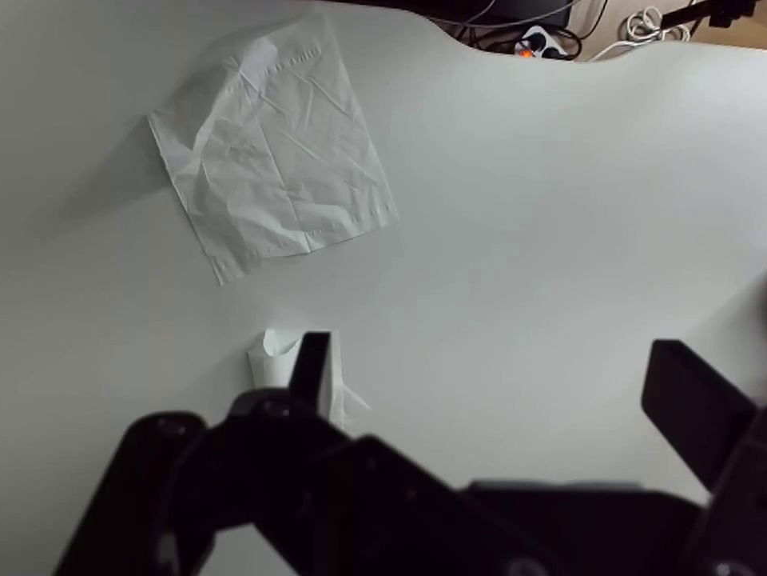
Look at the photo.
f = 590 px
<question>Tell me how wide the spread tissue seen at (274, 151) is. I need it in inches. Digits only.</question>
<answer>8.1</answer>
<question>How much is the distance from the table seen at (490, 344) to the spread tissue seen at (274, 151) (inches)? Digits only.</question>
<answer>12.6</answer>
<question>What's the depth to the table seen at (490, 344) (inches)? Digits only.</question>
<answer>26.7</answer>
